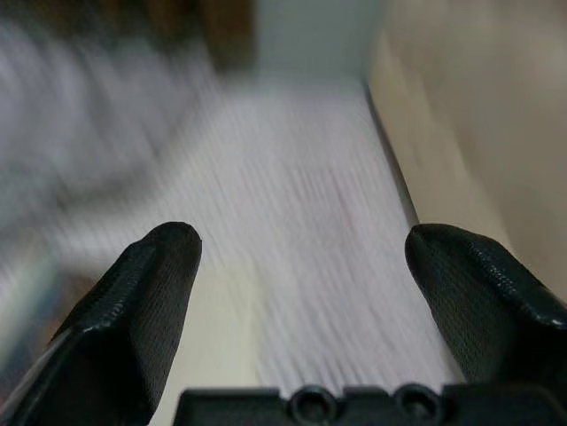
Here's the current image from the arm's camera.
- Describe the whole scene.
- A black gripper with two textured fingers reaches in from the bottom of the view, with nothing held between them. Behind it is an out-of-focus whitish surface, with a beige shape on the right and greyish, rumpled-looking shapes on the left. Darker brown tones show at the top left.
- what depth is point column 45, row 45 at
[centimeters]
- 98.0 cm.
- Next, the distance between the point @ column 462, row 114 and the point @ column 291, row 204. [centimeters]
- 27.0 cm.
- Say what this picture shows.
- Two black gripper fingers are open in front of a very blurry, pale surface with faint streaks.
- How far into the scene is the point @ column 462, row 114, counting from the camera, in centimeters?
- 43.3 cm.
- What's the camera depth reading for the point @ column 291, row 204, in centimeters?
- 57.5 cm.
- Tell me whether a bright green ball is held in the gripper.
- No, there isn't one.
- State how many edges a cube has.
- Twelve
